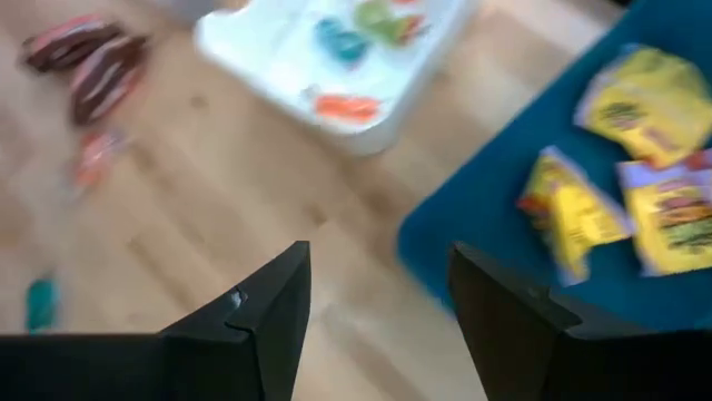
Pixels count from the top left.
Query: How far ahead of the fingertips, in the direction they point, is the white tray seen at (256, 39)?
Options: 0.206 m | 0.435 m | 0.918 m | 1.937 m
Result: 0.206 m
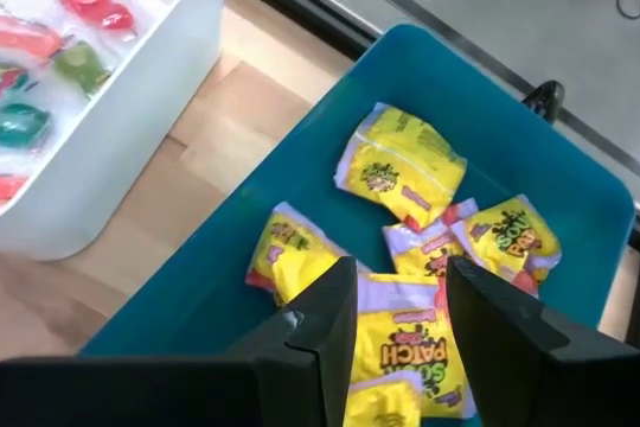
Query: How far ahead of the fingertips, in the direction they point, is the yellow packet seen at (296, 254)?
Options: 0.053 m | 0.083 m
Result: 0.083 m
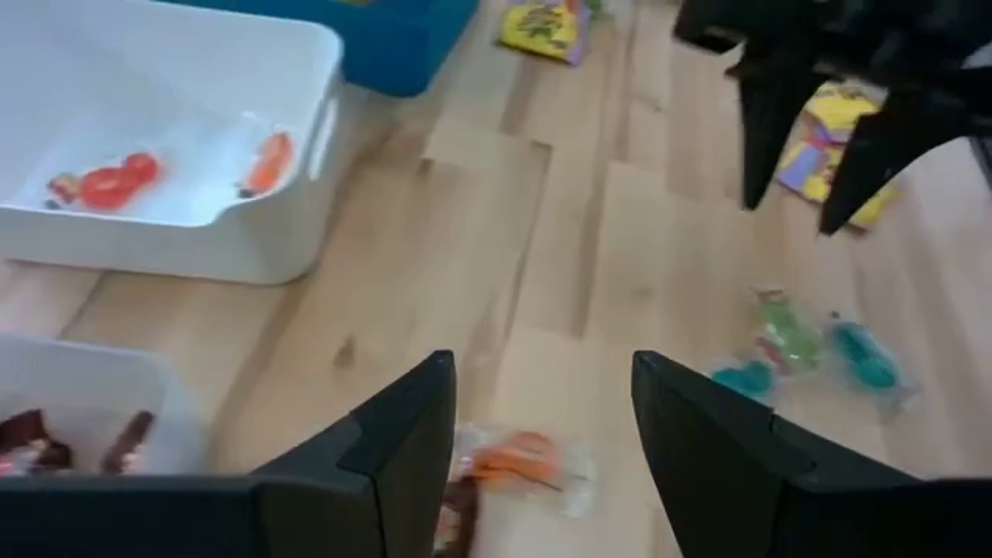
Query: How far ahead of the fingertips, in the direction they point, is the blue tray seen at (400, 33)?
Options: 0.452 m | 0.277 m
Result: 0.277 m
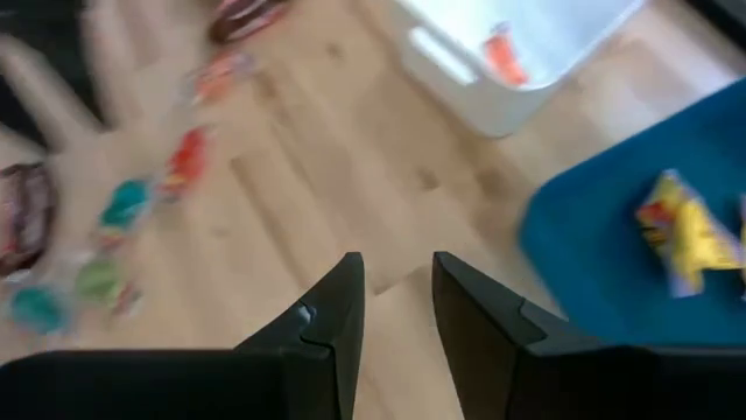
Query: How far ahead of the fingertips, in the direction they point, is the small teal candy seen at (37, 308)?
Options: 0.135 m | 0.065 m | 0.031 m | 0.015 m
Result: 0.135 m
